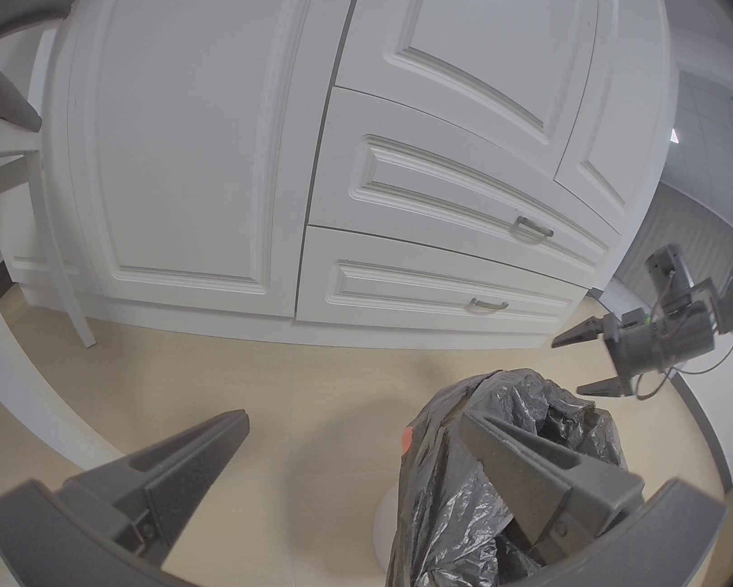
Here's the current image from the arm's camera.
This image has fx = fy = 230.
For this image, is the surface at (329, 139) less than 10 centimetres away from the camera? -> No.
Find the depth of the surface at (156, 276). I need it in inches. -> 12.2 inches.
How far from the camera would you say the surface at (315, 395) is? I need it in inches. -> 15.4 inches.
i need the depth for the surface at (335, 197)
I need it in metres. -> 0.303 metres.
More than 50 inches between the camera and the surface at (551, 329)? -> No.
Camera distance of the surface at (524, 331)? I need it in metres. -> 0.595 metres.
